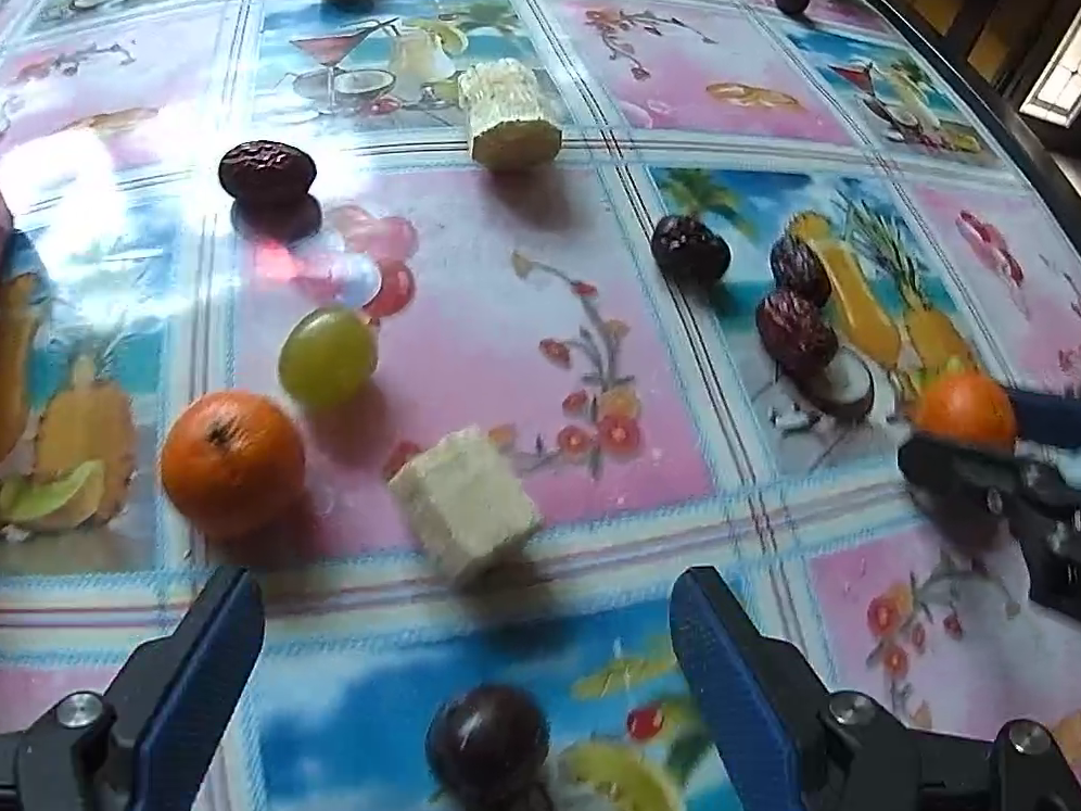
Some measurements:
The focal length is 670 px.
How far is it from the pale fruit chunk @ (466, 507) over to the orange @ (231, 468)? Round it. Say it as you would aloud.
two inches
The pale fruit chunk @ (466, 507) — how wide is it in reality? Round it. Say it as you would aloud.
one inch
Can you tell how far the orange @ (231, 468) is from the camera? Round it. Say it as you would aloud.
five inches
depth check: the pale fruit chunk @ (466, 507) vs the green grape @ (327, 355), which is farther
the green grape
